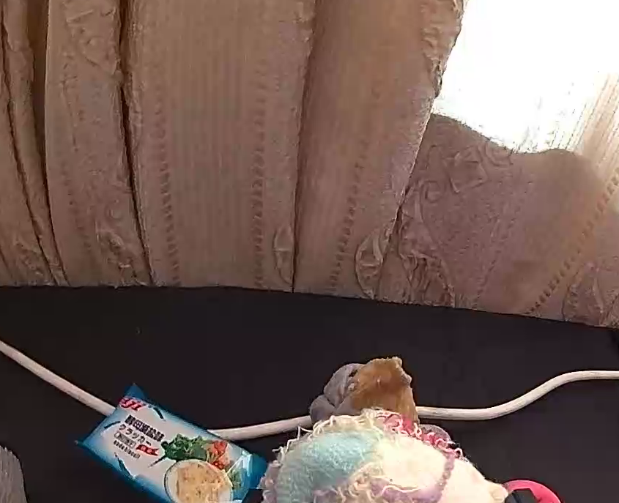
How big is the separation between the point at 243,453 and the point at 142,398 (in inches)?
2.66

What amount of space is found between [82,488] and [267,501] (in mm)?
164

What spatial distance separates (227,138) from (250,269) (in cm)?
11.0

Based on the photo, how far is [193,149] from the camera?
0.303 m

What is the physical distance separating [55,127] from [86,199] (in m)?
0.065

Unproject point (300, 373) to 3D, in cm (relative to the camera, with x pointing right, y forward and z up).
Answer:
(-0.6, 28.6, -7.9)

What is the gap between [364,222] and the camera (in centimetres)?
33.0

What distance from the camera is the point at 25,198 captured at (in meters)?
0.319

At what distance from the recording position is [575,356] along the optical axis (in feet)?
1.077

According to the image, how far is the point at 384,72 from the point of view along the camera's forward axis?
0.865 ft

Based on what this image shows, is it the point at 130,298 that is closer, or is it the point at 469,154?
the point at 469,154

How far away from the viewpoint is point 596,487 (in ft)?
0.670

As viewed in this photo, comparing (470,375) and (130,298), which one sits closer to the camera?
(470,375)

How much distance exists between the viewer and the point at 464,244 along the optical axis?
346mm

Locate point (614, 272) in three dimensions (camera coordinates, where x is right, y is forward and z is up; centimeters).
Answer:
(26.0, 32.7, -0.3)

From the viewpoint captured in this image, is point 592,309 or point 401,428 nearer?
point 401,428

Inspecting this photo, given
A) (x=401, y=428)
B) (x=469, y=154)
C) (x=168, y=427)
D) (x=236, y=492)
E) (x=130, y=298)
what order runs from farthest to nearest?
(x=130, y=298) > (x=469, y=154) > (x=168, y=427) > (x=236, y=492) > (x=401, y=428)

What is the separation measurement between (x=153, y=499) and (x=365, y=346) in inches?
7.25

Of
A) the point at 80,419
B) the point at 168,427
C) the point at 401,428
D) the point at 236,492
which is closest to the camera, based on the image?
the point at 401,428

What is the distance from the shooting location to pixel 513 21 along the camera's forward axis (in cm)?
25.8

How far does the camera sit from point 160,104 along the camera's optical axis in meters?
0.284

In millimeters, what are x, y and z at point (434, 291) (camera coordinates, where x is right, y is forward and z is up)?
(105, 371, -32)

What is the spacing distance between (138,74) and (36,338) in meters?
0.203
